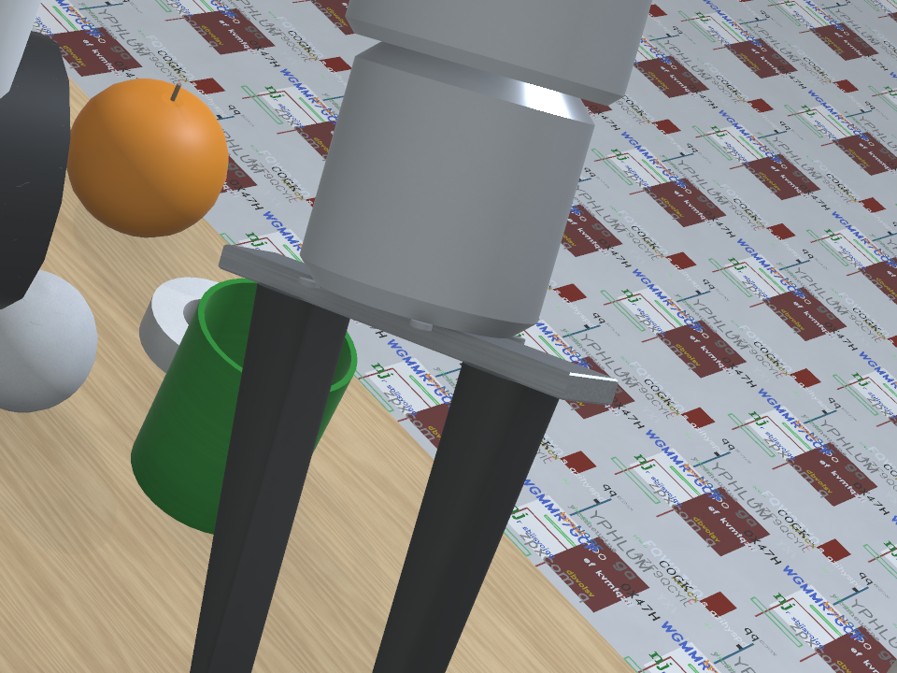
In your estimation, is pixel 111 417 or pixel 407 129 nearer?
pixel 407 129

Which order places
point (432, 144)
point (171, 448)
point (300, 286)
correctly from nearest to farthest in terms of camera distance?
1. point (432, 144)
2. point (300, 286)
3. point (171, 448)

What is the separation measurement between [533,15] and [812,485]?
2390 mm

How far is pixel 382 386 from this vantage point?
269.3 centimetres

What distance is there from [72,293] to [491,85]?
65.6 cm

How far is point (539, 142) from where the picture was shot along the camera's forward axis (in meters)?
0.550

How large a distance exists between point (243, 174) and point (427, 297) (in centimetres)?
235.7

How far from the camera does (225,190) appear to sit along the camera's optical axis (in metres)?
2.850

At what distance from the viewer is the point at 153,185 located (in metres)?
1.292

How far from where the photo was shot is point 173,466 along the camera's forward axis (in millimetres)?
1174

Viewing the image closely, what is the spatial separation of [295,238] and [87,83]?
30.4 centimetres

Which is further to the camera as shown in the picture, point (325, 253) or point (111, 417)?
point (111, 417)

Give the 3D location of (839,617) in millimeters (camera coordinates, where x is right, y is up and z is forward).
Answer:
(414, -297, 2715)

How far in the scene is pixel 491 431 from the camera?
0.548 metres

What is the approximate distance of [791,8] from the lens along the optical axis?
383.0 cm

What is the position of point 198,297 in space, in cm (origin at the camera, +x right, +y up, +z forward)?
(-12.6, 1.9, 128.9)

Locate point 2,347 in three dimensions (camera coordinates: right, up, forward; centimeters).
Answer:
(-20.0, -0.5, 115.2)

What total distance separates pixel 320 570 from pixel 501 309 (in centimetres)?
65.9

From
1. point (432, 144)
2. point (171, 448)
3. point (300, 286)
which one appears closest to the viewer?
point (432, 144)

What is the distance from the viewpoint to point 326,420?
1171 mm

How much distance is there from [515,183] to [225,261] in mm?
85

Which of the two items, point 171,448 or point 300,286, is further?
point 171,448

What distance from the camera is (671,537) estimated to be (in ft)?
8.856
